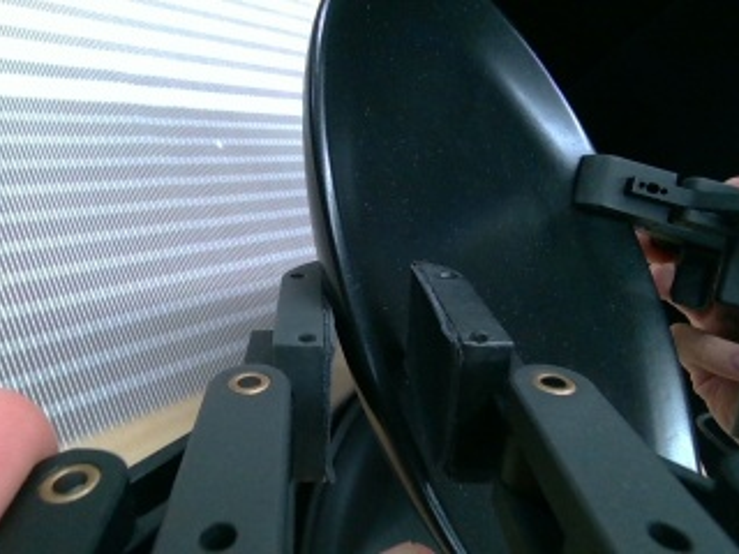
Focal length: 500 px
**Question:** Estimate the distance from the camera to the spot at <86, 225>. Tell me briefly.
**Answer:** About 0.201 m.

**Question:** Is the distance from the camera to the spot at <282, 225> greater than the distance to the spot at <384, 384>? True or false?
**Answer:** true

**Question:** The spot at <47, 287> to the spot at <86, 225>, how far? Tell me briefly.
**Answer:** Estimated: 0.034 m.

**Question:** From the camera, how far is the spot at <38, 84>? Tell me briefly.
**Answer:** 0.217 m, roughly.

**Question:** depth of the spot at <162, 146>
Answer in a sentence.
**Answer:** That's 0.248 m.

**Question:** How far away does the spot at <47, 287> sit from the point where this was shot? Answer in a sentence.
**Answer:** The depth is 0.178 m.

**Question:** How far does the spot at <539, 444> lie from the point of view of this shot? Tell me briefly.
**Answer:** Depth: 0.063 m.

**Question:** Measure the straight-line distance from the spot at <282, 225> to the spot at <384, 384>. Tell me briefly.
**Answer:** Best guess: 0.200 m.

